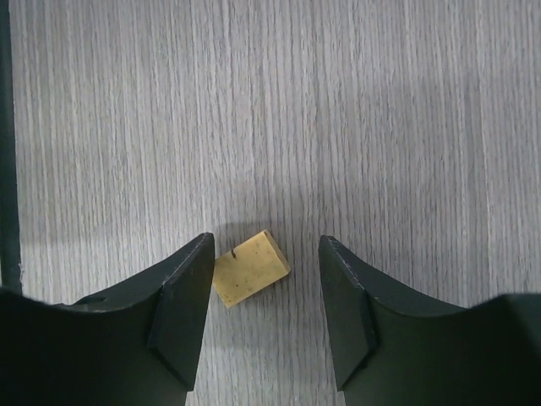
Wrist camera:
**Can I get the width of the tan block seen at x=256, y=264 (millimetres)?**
21 mm.

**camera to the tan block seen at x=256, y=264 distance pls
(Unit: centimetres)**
14.5 cm.

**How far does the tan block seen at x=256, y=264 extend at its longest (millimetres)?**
33 mm.

